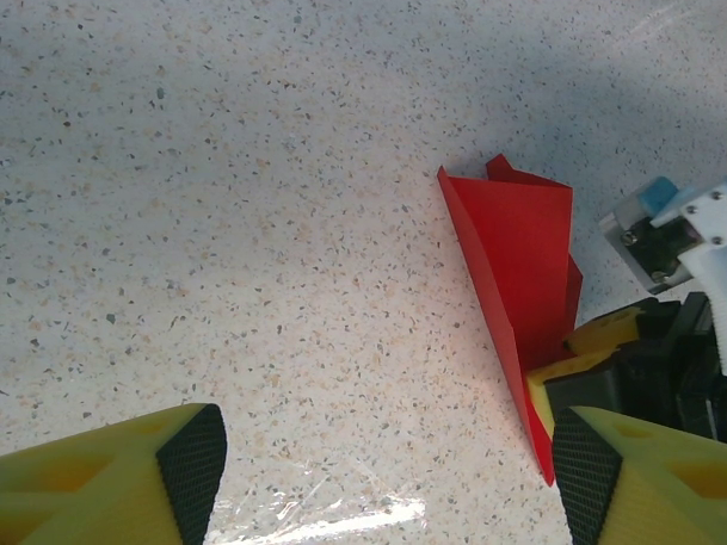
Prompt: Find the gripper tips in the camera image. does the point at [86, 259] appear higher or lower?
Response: The point at [86, 259] is higher in the camera image.

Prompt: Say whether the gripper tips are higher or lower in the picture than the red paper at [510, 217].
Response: The gripper tips are lower in the picture.

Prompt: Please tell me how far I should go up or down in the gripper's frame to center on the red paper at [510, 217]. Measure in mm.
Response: Shift 23 mm down.

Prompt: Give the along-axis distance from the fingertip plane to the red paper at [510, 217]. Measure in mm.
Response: Close to 171 mm.

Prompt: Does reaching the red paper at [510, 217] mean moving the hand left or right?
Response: Right, that's it.

